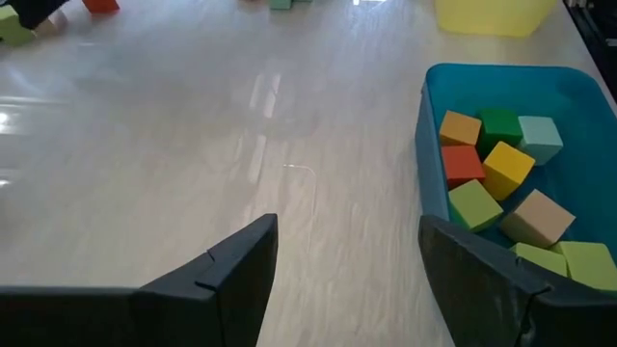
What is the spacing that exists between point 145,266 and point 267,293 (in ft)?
0.62

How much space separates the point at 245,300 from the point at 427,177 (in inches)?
7.62

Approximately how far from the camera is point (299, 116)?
31.8cm

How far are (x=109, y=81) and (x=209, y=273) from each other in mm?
382

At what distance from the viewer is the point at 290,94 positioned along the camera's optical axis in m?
0.33

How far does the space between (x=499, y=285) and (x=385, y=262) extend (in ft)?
0.58

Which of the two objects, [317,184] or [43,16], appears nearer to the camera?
[317,184]

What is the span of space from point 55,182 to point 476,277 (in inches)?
13.60

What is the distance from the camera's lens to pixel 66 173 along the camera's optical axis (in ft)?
0.94

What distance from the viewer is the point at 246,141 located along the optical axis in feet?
0.99

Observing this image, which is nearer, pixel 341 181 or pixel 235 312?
pixel 235 312

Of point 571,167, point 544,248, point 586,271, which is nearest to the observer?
point 586,271

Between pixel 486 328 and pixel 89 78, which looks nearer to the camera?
pixel 486 328

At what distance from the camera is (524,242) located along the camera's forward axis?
0.22 meters

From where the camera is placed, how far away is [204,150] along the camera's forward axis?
0.976 feet

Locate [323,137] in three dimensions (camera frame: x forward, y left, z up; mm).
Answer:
(302, -12, 38)

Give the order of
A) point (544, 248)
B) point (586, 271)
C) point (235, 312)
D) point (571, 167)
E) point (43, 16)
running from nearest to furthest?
1. point (235, 312)
2. point (586, 271)
3. point (544, 248)
4. point (571, 167)
5. point (43, 16)

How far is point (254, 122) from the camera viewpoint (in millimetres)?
315

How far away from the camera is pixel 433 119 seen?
0.718ft

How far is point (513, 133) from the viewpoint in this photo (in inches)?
9.88

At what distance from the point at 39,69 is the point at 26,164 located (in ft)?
0.48

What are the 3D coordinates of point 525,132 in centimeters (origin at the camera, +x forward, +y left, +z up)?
(25.3, -17.6, 3.6)

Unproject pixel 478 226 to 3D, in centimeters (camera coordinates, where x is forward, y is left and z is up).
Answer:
(21.4, -11.6, -3.4)
